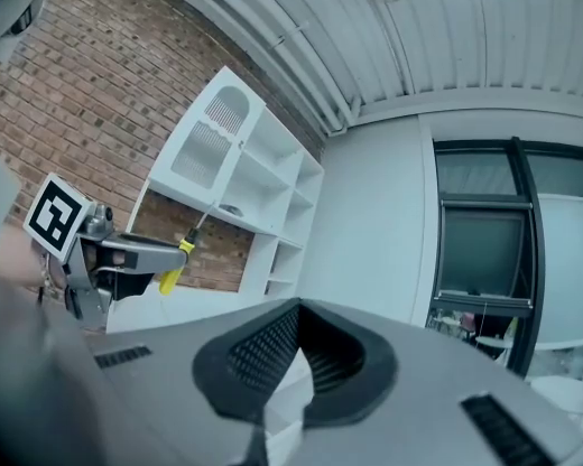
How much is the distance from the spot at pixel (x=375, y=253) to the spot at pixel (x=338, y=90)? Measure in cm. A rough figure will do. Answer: 130
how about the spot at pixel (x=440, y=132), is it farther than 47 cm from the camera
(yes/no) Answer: Yes
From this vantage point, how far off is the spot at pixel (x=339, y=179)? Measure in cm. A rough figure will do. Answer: 148
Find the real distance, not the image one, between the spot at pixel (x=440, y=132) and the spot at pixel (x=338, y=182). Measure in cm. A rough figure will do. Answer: 113
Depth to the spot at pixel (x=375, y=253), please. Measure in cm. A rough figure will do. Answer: 112
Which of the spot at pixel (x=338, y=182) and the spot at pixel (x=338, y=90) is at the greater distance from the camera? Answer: spot at pixel (x=338, y=182)
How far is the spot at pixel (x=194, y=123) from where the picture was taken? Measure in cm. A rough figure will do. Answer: 54
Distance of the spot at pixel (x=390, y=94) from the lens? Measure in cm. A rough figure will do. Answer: 115
